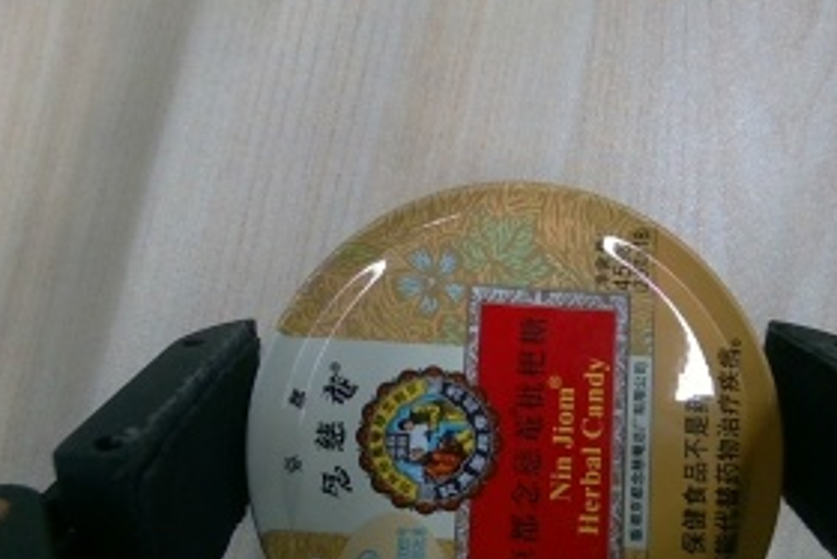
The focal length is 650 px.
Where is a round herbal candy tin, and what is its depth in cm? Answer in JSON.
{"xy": [515, 428], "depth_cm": 8.4}
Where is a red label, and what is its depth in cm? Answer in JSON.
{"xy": [542, 512], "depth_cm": 8.3}
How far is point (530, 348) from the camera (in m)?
0.085
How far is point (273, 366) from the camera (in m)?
0.075
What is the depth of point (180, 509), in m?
0.069
